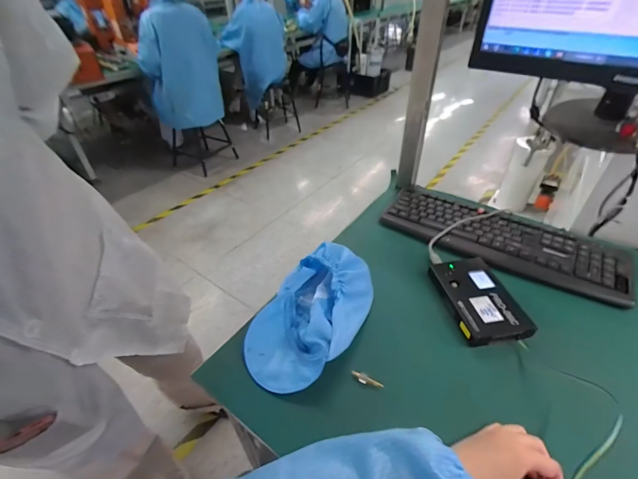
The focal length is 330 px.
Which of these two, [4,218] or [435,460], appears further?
[435,460]

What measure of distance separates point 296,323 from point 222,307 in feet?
3.477

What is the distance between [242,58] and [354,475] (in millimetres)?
2568

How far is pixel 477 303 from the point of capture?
513mm

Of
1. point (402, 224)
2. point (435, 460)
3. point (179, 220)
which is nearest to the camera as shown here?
point (435, 460)

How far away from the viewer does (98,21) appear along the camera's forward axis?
2044 mm

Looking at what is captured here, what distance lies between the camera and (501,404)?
430 mm

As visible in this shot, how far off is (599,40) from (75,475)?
111.7cm

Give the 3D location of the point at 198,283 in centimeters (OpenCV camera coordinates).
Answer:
(-56.6, 20.5, 154.0)

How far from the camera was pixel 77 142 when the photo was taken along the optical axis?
182.4 centimetres

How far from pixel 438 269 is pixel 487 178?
2.123 meters

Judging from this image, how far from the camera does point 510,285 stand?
54.4cm

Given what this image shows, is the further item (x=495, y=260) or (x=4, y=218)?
(x=495, y=260)

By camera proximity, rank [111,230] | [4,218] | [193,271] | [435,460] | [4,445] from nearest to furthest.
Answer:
1. [4,218]
2. [435,460]
3. [4,445]
4. [111,230]
5. [193,271]

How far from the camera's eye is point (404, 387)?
45.0 centimetres

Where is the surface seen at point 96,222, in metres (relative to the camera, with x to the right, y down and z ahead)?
(-0.333, -0.025, 0.491)

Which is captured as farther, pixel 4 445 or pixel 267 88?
pixel 267 88

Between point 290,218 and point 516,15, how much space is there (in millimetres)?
1609

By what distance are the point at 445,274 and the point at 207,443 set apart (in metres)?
0.999

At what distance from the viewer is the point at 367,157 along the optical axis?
248.5 cm

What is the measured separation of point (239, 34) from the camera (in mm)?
2207

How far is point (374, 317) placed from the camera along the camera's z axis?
52.0 cm

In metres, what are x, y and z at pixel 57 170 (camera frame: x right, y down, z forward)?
(-0.337, -0.090, 0.424)
